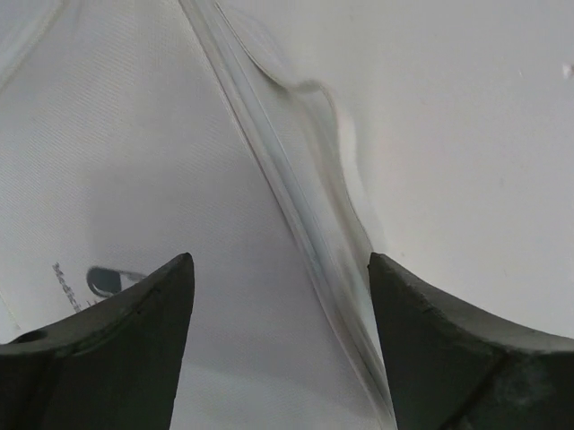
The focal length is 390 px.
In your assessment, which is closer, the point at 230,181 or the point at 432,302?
the point at 432,302

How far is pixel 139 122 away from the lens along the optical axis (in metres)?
0.164

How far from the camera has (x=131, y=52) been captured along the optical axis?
156mm

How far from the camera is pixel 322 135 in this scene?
22.4cm

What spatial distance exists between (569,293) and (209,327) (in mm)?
178

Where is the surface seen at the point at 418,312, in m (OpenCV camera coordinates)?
(0.031, 0.023, 0.092)

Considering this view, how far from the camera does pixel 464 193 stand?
7.94 inches

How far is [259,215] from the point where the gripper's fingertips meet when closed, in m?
0.022

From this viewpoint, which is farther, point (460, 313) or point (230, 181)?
point (230, 181)

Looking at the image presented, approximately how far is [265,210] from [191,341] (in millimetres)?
76

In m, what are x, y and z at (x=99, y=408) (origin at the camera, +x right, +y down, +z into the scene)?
(-0.035, 0.036, 0.071)

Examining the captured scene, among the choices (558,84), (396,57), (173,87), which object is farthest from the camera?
(396,57)

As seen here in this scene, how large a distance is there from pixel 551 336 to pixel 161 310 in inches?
3.58

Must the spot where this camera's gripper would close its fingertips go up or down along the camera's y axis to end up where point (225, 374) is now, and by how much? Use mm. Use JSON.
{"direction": "down", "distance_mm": 58}

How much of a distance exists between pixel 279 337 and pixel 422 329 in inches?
3.61

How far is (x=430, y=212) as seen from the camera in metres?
0.210

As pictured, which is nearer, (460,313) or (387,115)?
(460,313)

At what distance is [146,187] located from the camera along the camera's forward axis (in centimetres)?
17.0

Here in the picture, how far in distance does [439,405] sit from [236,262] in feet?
0.337

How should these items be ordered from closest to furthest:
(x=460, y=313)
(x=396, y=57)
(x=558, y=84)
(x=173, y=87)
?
(x=460, y=313)
(x=173, y=87)
(x=558, y=84)
(x=396, y=57)

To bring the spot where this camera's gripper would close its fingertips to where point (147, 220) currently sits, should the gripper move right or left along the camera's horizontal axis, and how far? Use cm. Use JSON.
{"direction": "left", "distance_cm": 6.0}

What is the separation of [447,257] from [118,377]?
181 millimetres

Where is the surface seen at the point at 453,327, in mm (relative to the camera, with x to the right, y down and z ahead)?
(34, 23, 78)

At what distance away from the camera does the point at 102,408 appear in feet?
0.236

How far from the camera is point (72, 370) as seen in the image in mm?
62

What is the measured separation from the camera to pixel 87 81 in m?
0.170

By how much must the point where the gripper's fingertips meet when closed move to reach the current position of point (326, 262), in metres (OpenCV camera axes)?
(0.017, 0.000, 0.003)
